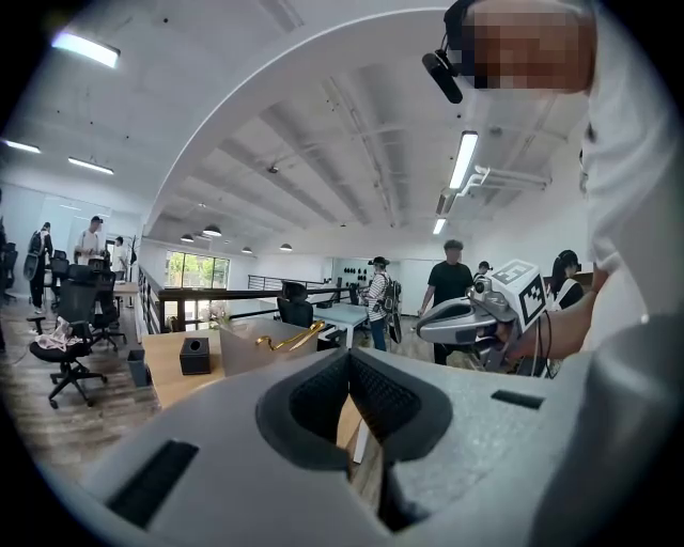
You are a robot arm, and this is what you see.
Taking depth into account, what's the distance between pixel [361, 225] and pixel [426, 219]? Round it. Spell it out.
Eight feet.
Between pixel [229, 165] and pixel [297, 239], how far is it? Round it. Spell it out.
Twelve feet.
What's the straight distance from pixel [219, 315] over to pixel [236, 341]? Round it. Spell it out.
One foot.
